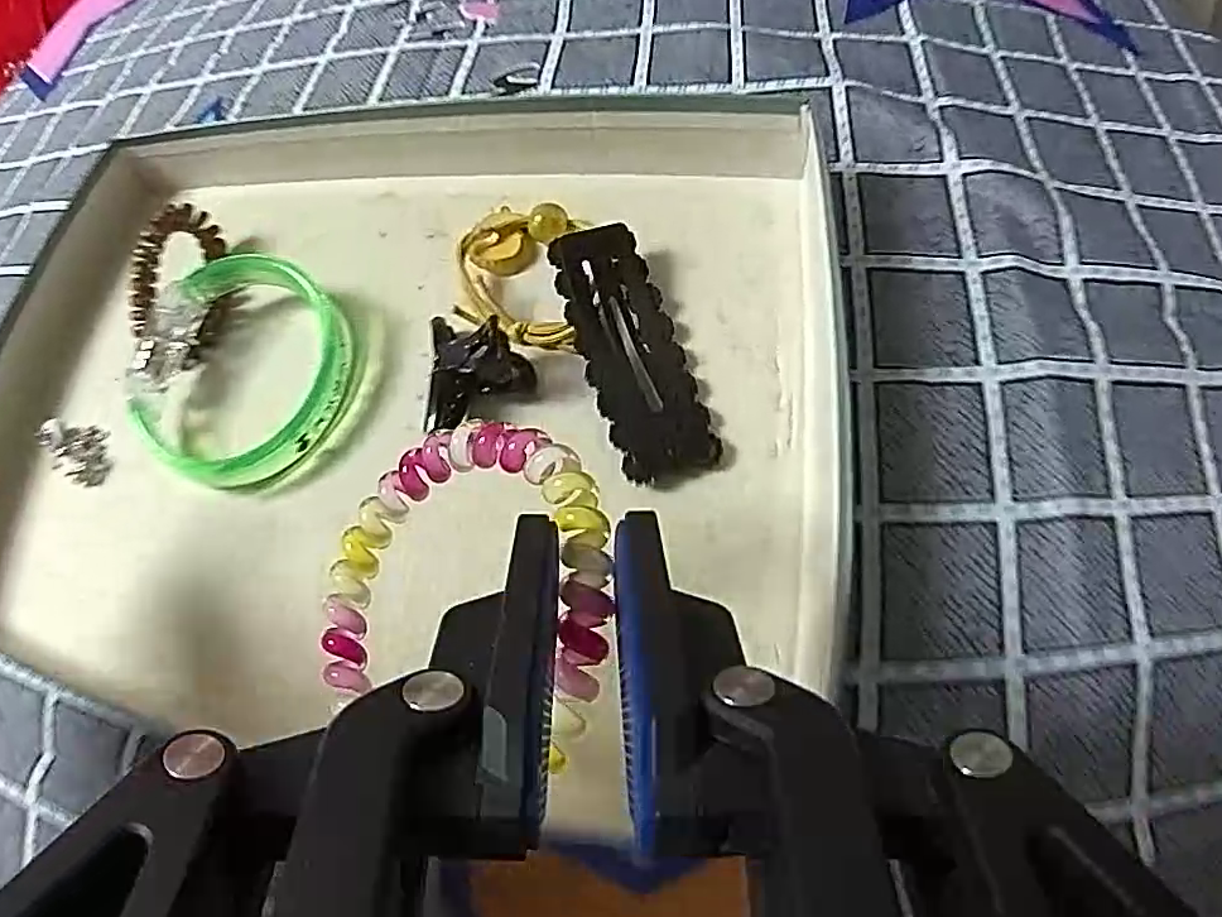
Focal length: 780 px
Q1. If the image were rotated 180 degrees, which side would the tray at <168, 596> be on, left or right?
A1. Right.

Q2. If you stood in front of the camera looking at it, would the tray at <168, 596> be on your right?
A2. Yes.

